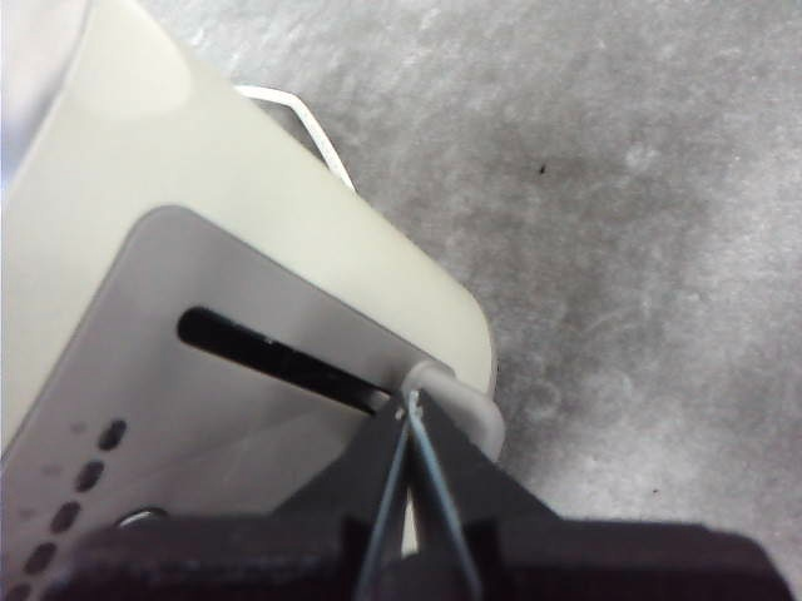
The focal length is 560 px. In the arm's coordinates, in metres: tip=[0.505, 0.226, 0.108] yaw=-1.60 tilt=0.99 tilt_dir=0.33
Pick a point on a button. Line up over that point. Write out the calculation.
Button: pixel (465, 407)
Where the gripper would land: (535, 504)
Error right in the image ≈ 0.004 m
Error up in the image ≈ 0.012 m
Image right, in the arm's axes = (cos(yaw), sin(yaw)) = (cos(-1.60), sin(-1.60)) = (-0.029, -1.000)
Image up, in the arm's axes = (-sin(yaw), cos(yaw)) = (1.000, -0.029)
Move = error right * image right + error up * image up = 0.004 * (-0.029, -1.000) + 0.012 * (1.000, -0.029) = (0.012, -0.004) m
Target = tip + move = (0.505, 0.226) + (0.012, -0.004) = (0.517, 0.222) m
Distance to move = sqrt(0.012^2 + (-0.004)^2) = 0.013 m
Lined up before the move (within 0.02 m)? 0.013 < 0.02, so yes
